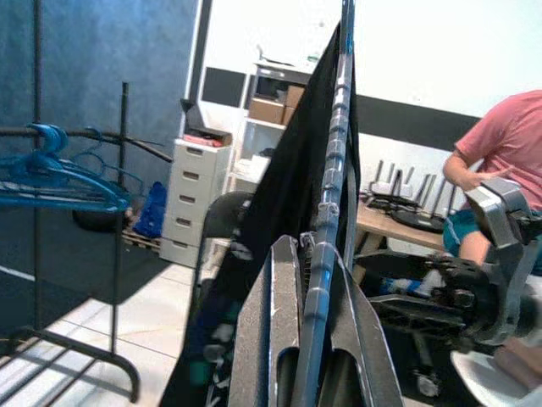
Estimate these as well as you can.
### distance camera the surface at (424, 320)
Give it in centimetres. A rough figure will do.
27 cm

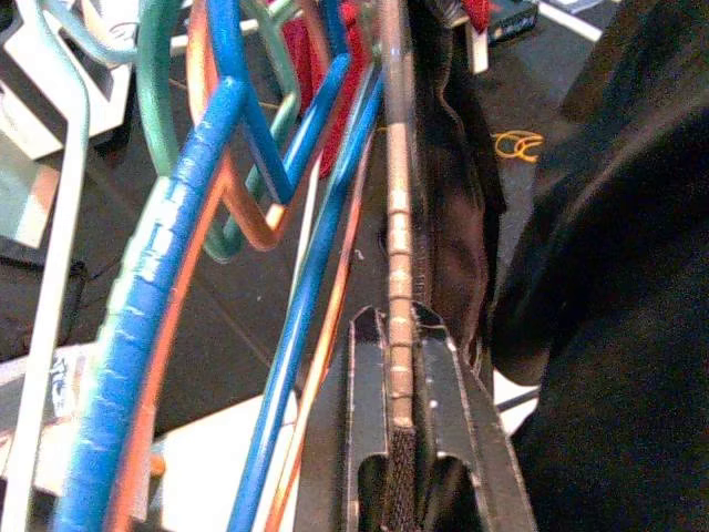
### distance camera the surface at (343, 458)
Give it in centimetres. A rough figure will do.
7 cm

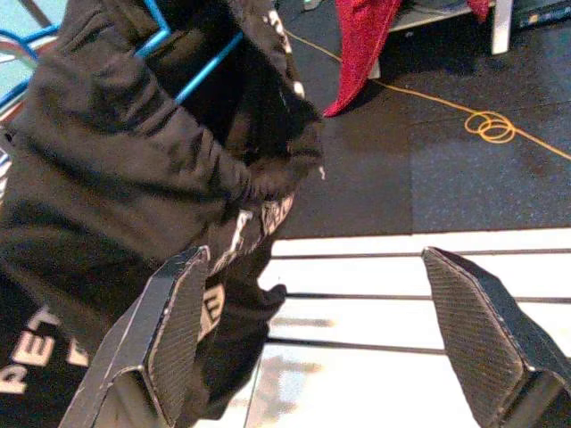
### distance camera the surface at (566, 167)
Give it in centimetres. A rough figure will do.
89 cm

